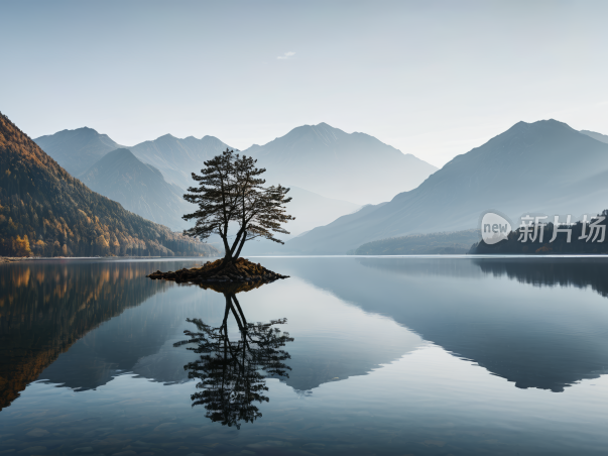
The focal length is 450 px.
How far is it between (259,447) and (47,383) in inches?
313

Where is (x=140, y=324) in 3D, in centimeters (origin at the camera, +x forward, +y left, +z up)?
(2501, 901, -532)

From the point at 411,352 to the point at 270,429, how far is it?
982cm

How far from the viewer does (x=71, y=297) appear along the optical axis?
1495 inches

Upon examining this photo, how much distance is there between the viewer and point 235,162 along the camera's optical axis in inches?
2569

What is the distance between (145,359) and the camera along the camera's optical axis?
54.3 ft

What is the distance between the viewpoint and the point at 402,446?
883 centimetres

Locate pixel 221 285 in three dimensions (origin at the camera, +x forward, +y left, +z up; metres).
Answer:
(58.75, 10.71, -7.40)

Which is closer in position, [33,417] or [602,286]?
[33,417]

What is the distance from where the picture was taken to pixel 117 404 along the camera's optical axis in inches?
451

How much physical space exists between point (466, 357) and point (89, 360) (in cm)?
1375

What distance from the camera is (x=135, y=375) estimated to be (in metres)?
14.3

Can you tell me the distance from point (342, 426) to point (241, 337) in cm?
1117

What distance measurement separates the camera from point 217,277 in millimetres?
63395

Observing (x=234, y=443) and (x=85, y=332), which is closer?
(x=234, y=443)

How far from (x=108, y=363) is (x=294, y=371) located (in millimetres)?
6660

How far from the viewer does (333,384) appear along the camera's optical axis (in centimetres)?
1354

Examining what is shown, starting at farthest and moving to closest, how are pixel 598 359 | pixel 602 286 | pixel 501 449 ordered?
pixel 602 286 → pixel 598 359 → pixel 501 449

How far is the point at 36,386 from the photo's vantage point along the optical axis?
12790 millimetres

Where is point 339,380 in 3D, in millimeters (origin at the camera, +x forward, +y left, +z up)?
(14059, -1087, -4730)

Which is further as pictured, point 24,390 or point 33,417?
point 24,390

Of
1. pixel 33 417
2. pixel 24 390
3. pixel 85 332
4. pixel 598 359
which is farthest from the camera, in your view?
pixel 85 332

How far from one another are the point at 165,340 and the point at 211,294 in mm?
23284
